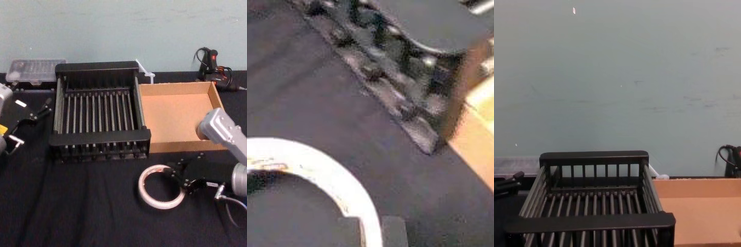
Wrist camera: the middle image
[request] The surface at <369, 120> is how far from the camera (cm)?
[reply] 26.1 centimeters
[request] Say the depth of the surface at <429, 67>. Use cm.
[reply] 22.0 centimeters
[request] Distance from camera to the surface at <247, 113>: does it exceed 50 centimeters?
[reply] no
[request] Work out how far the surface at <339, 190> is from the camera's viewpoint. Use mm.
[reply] 188 millimeters
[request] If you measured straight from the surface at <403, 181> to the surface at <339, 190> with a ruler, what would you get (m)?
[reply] 0.061 meters
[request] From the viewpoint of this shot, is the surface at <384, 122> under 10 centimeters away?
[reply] no
